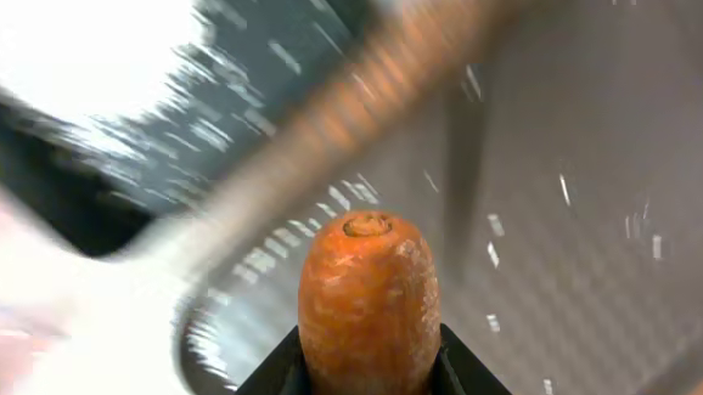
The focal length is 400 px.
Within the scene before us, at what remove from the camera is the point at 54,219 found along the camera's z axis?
22.0 cm

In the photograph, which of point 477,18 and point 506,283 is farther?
point 506,283

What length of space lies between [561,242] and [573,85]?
0.336 feet

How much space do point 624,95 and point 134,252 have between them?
318mm

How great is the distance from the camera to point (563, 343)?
0.896ft

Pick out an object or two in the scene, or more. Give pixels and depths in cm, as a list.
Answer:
- carrot stick (366, 304): 7.2 cm

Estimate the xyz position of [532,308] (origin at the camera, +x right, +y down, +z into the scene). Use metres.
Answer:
(0.125, 0.076, 0.265)

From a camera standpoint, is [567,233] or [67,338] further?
[567,233]

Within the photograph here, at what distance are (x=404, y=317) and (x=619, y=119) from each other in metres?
0.255

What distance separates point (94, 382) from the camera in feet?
0.777

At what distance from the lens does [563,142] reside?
0.818 ft

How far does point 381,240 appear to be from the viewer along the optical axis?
0.079 metres

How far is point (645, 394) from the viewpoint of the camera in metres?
0.289

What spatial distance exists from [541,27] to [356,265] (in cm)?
23.0

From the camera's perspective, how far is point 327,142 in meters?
0.233

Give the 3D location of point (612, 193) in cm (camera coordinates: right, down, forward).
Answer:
(17.7, -0.2, 26.0)

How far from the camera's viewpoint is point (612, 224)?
263 millimetres

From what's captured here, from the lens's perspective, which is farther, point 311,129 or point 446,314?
point 446,314
